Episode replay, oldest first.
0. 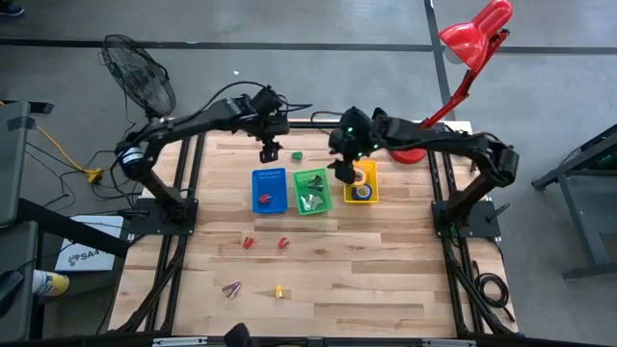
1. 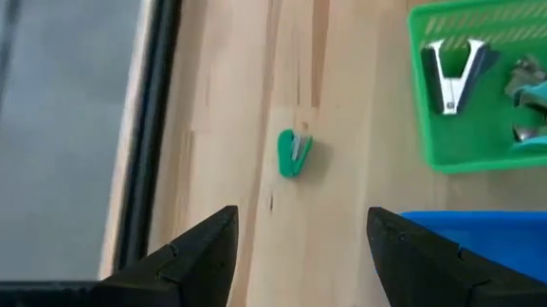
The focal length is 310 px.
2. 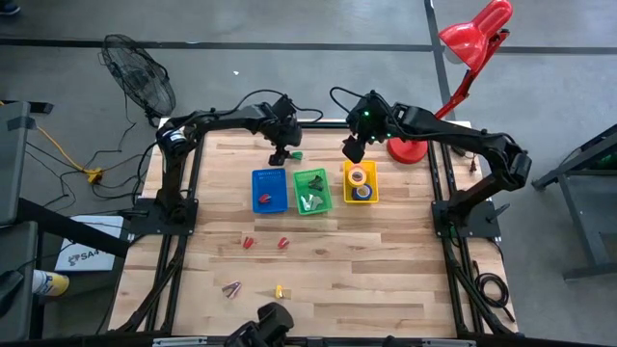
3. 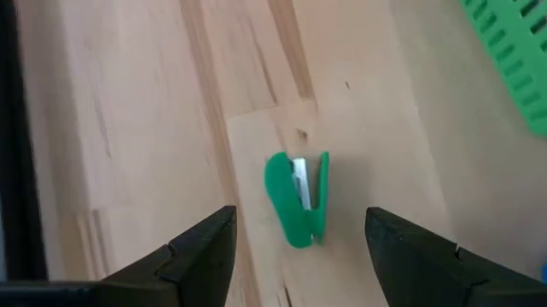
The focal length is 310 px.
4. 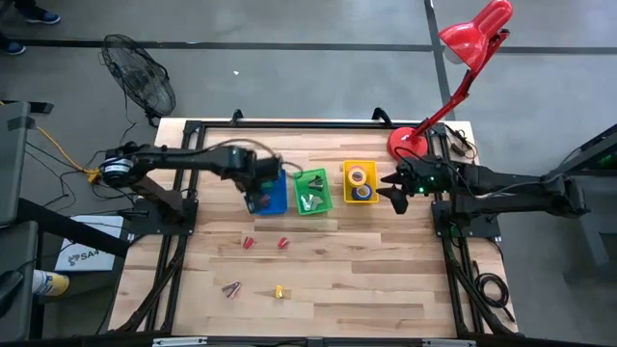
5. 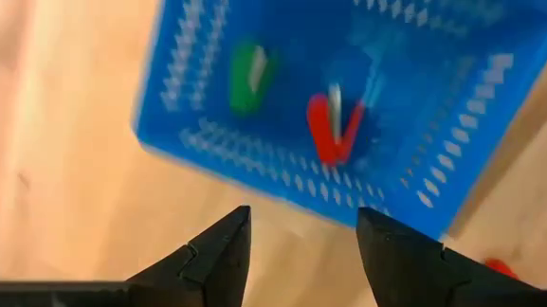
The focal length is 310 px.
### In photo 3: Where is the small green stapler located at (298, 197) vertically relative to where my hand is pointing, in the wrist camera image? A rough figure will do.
It's 6 millimetres up.

